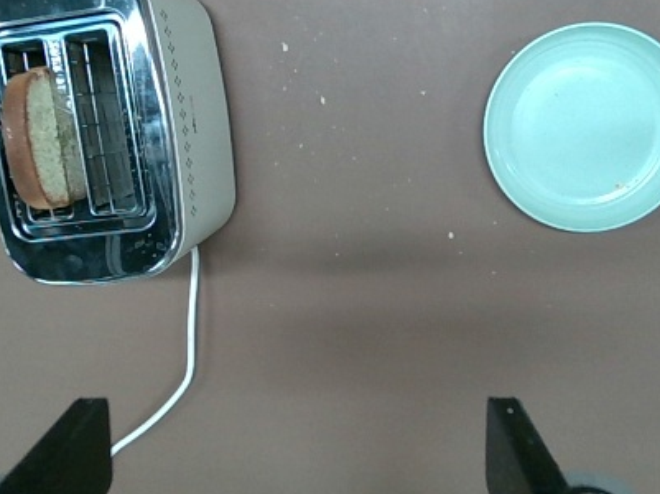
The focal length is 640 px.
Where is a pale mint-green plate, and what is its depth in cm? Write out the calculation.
Pixel: (590, 125)
Endpoints: (591, 23), (591, 231)
Span in pixels = 231 - 23 = 208 px
Real span ≈ 19.8 cm
Depth = focal length · real span / span in pixels = 640 · 19.8 / 208 = 60.9 cm
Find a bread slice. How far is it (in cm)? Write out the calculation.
Pixel: (41, 145)
Endpoints: (26, 73), (54, 208)
Span in pixels = √((54 - 26)² + (208 - 73)²) = 138 px
Real span ≈ 9.9 cm
Depth = focal length · real span / span in pixels = 640 · 9.9 / 138 = 45.9 cm
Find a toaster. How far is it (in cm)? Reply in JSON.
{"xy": [129, 51], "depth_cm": 47.0}
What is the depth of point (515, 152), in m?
0.62
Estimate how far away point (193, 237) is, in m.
0.53
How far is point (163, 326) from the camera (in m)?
0.69
